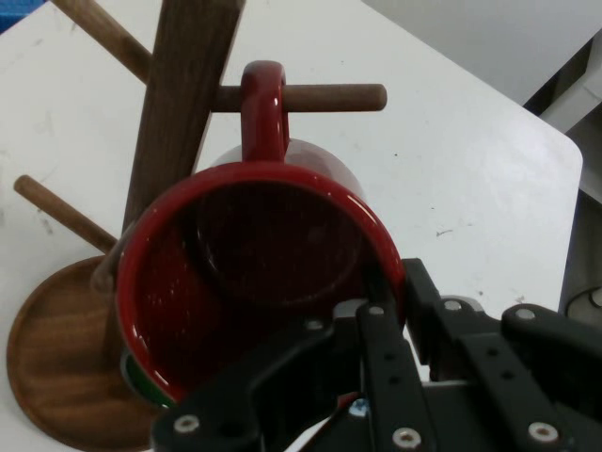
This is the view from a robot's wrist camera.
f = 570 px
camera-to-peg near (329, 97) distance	19.5 centimeters
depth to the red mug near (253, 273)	24.9 centimeters
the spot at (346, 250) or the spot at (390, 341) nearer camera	The spot at (390, 341)
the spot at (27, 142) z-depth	48.1 centimeters
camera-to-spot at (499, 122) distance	75.2 centimeters
